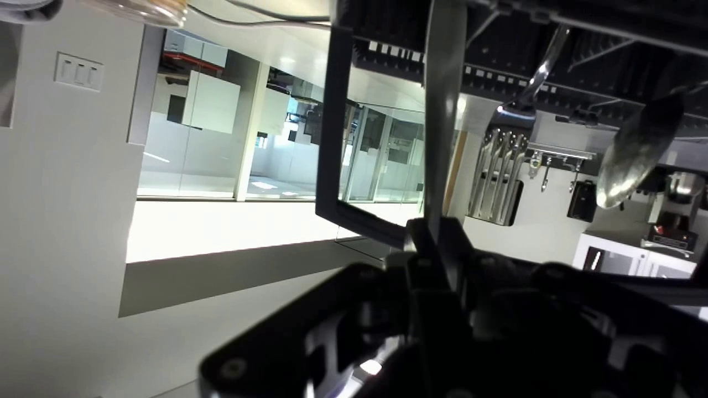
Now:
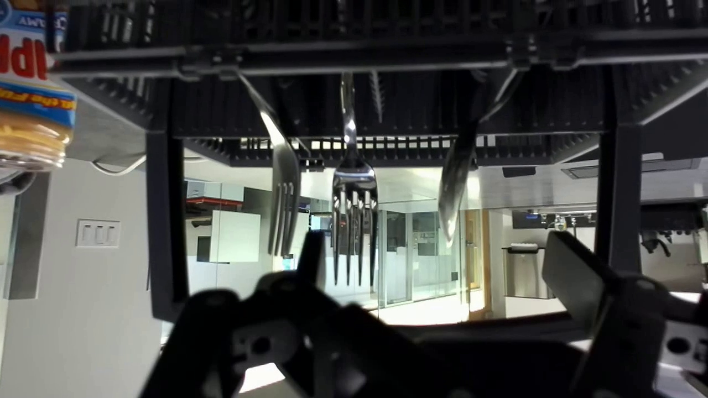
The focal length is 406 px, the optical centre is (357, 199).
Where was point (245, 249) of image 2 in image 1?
[220, 118]
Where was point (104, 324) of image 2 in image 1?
[81, 167]
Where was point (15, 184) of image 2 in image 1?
[44, 12]
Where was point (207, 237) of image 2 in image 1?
[181, 98]
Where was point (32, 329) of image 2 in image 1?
[6, 158]
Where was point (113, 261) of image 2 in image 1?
[92, 105]
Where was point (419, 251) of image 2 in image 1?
[389, 156]
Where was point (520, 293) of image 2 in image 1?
[477, 215]
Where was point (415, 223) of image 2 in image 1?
[393, 128]
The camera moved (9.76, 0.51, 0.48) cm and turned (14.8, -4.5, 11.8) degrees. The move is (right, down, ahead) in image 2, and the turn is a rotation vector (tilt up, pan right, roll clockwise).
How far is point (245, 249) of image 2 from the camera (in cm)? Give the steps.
Same point in image 1: (220, 118)
Lens distortion: small
Without the rotation = (220, 118) rotated by (-14.8, 4.5, -11.8) degrees = (253, 249)
Parallax in x = 253 - 245 = 8 px, too small to triangulate
Depth by eye ≈ 505.2 cm
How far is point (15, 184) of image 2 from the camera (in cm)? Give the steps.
Same point in image 1: (44, 12)
Lens distortion: small
Without the rotation = (44, 12) rotated by (-14.8, 4.5, -11.8) degrees = (90, 189)
Parallax in x = 90 - 15 = 75 px
Pixels from centre = 90 - 357 = -267 px
Depth = (focal length * move right - pixels from centre * move ahead) / parallax = (406 * 9.76 - (-267) * 0.48) / 75 = (3962.56 - (-128.16)) / 75 = 4090.72 / 75 = 54.5 cm
